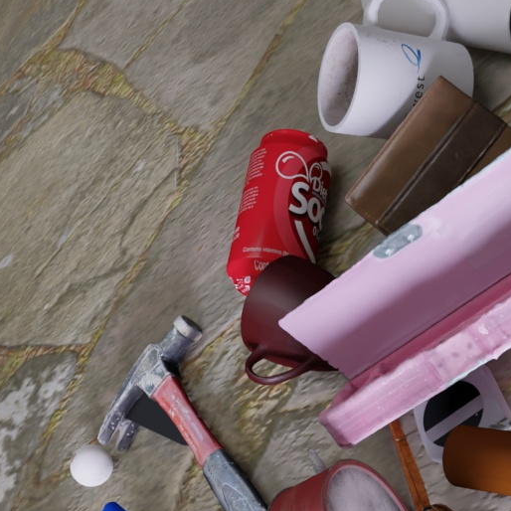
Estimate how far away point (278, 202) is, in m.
0.764
